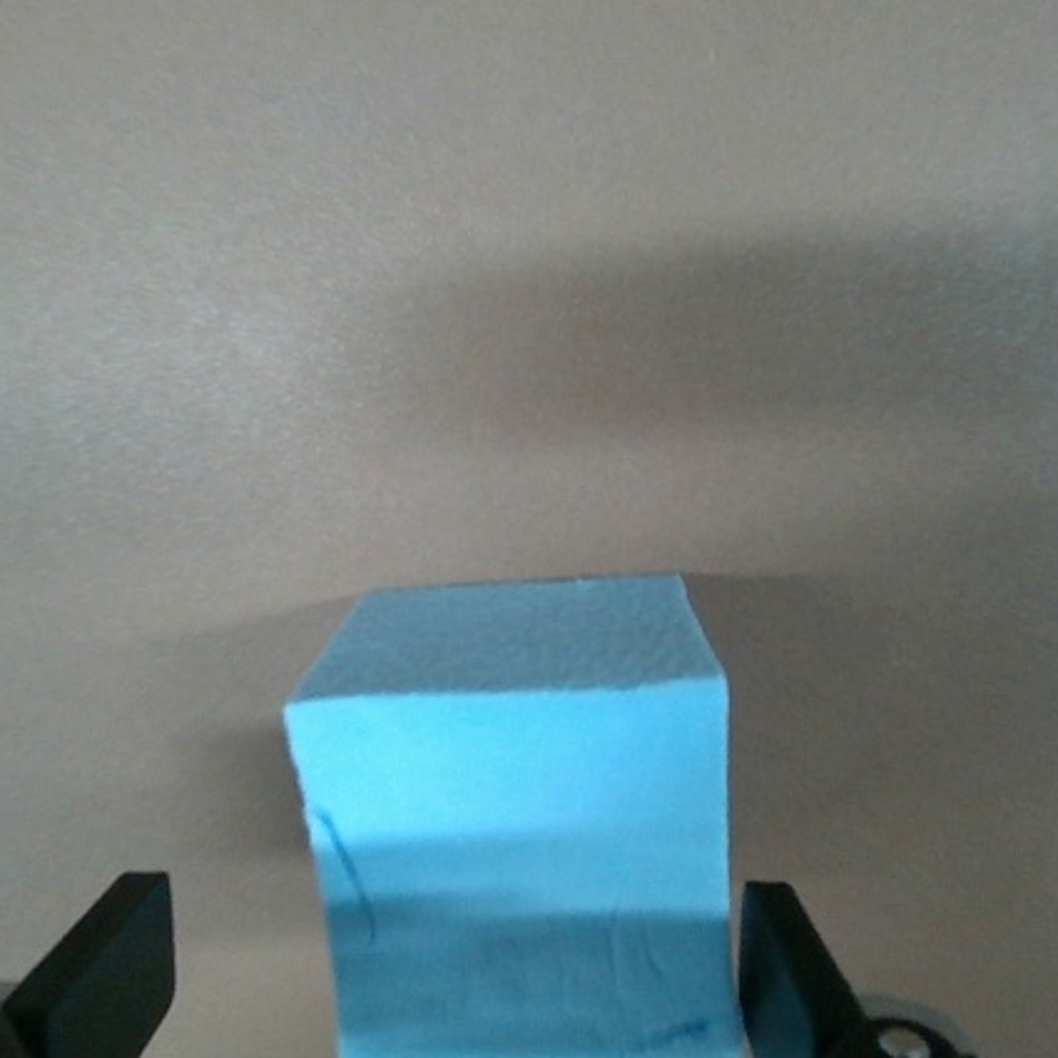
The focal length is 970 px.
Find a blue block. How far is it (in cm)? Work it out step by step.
Pixel: (506, 748)
Endpoints: (312, 843), (725, 825)
Size in pixels = sqrt((725 - 312)^2 + (843 - 825)^2) = 413 px
Real size ≈ 5.4 cm
Distance from the camera = focal length * real size / size in pixels = 970 * 5.4 / 413 = 12.7 cm
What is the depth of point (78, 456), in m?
0.176
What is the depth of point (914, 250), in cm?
16.3
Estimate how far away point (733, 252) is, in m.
0.164
